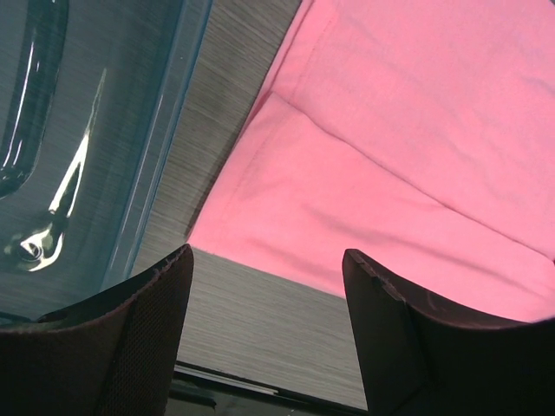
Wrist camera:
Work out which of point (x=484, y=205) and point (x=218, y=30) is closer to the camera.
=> Point (x=218, y=30).
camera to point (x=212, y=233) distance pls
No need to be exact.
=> Around 0.27 meters.
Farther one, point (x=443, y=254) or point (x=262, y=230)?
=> Point (x=443, y=254).
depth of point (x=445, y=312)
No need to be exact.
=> Around 0.07 meters.
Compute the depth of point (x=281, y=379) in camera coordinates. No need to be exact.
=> Around 0.34 meters.
